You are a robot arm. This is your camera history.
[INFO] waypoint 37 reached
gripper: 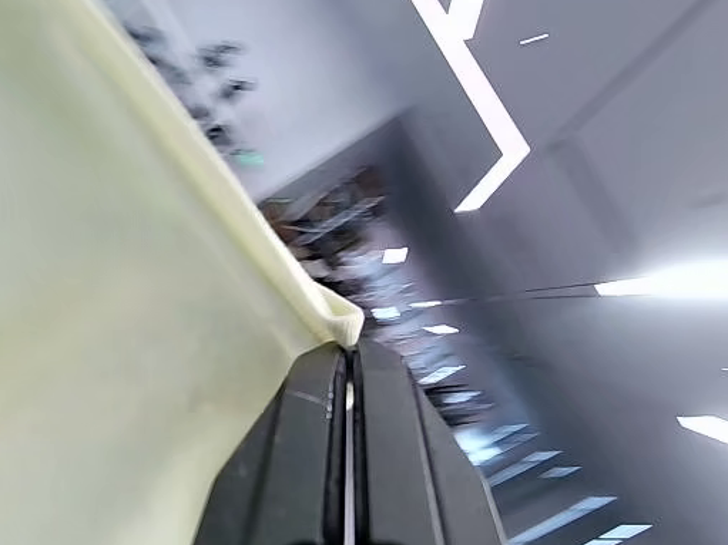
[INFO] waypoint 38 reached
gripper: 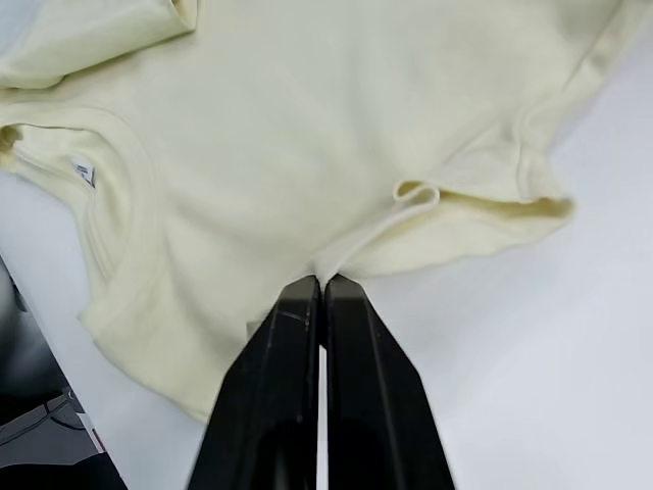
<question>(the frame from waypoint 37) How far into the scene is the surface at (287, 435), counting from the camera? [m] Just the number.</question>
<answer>0.063</answer>
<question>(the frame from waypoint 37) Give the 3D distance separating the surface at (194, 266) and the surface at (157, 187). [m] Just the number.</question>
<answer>0.020</answer>
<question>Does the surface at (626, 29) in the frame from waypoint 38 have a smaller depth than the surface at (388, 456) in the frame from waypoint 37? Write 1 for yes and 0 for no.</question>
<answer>0</answer>
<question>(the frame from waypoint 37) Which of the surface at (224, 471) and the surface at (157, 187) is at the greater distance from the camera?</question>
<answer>surface at (157, 187)</answer>
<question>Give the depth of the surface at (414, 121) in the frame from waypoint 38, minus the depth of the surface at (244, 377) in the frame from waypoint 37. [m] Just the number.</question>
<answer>0.042</answer>
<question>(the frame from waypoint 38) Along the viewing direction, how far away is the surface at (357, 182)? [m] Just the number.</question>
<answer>0.148</answer>
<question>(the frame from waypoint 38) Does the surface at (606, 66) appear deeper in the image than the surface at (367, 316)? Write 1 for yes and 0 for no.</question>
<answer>1</answer>
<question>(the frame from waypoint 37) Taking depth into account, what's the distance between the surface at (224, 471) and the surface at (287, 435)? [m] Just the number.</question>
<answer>0.010</answer>
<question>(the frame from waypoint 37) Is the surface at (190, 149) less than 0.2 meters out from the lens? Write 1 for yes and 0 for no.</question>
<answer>1</answer>
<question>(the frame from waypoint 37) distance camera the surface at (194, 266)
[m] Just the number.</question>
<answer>0.103</answer>
